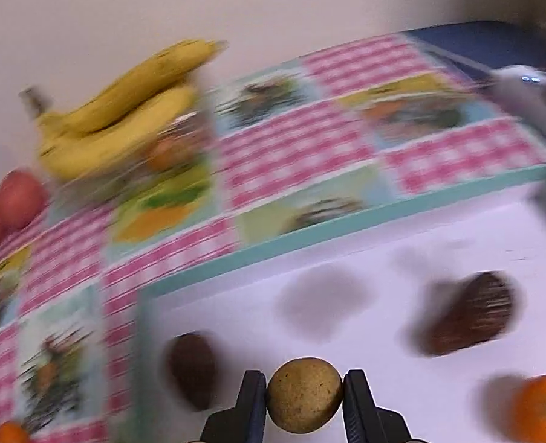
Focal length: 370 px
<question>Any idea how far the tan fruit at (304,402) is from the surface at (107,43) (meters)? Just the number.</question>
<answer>0.460</answer>
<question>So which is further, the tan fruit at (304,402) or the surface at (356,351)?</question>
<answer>surface at (356,351)</answer>
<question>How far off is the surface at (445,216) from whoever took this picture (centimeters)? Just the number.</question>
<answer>21.9</answer>
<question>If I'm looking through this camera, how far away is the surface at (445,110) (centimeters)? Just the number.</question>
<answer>29.0</answer>
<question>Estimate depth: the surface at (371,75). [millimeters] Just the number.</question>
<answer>374</answer>
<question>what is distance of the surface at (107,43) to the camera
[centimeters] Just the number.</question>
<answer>39.3</answer>
